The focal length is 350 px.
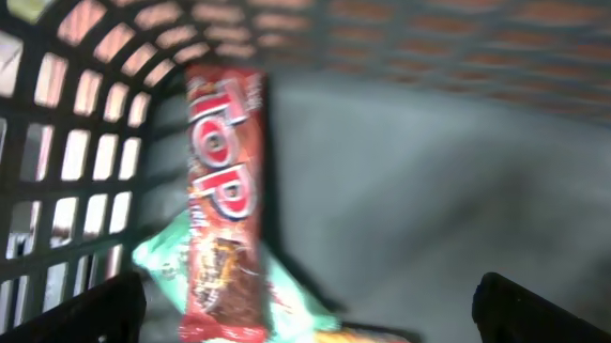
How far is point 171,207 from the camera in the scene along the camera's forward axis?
0.806ft

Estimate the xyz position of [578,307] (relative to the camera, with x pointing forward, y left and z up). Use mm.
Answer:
(245, -195, -97)

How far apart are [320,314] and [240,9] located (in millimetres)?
191

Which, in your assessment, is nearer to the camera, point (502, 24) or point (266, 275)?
point (502, 24)

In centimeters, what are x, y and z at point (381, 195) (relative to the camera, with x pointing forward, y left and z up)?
(24.6, -5.4, -1.7)

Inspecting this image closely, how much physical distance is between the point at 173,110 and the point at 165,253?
9.7 centimetres

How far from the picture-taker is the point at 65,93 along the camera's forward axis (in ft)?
0.535

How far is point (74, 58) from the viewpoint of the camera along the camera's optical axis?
6.35 inches

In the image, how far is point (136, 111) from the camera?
0.222 metres

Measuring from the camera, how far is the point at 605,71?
166 millimetres

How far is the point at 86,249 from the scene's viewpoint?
198 mm

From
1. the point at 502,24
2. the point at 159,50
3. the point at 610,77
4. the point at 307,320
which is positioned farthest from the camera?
the point at 307,320

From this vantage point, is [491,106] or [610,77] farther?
[491,106]

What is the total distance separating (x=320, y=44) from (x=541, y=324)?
6.39 inches

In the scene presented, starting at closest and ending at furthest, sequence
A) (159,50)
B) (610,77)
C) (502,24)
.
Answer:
1. (502,24)
2. (610,77)
3. (159,50)

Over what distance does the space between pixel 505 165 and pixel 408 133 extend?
0.074 m

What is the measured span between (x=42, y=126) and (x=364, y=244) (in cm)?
20.0

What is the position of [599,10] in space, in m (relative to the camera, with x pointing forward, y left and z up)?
(0.124, -0.106, 0.058)

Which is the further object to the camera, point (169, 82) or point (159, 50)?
point (169, 82)

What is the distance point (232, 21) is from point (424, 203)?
172 millimetres

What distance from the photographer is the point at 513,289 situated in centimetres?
7.9

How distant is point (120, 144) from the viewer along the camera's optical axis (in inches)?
8.32

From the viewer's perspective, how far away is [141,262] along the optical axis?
9.14 inches
